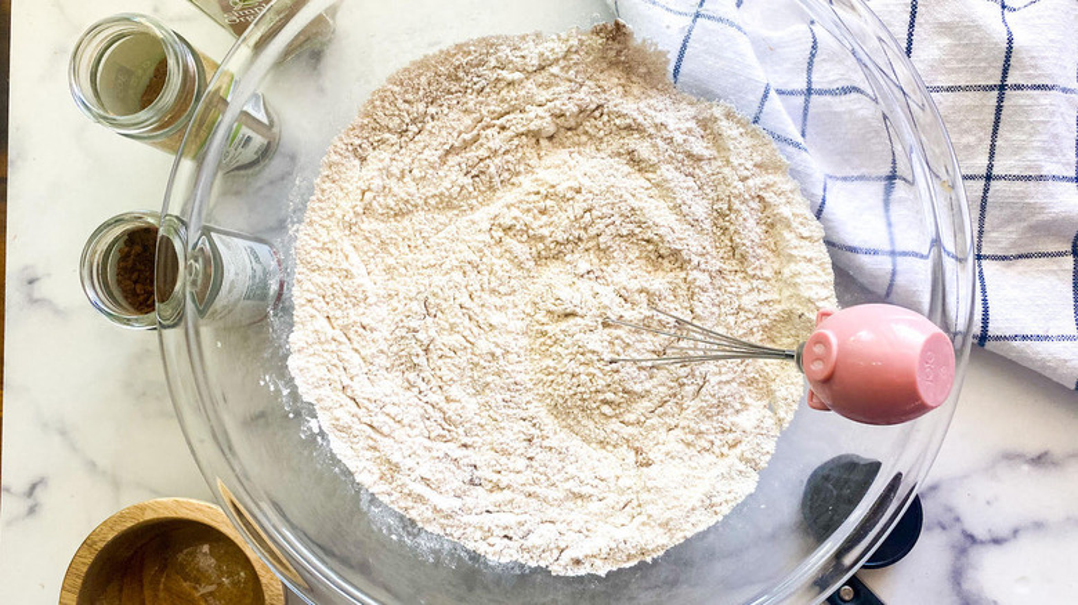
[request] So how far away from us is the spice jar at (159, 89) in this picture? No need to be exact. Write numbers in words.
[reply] forty-two centimetres
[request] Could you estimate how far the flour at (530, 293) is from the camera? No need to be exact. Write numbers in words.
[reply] forty-one centimetres
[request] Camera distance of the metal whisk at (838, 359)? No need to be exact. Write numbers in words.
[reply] thirty-two centimetres
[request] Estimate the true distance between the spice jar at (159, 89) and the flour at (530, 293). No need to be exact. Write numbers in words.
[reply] eighteen centimetres
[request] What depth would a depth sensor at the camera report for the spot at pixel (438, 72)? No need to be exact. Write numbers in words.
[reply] forty-one centimetres
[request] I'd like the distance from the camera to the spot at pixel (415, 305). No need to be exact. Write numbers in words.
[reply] forty-one centimetres
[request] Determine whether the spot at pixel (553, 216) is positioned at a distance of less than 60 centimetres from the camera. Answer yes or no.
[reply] yes
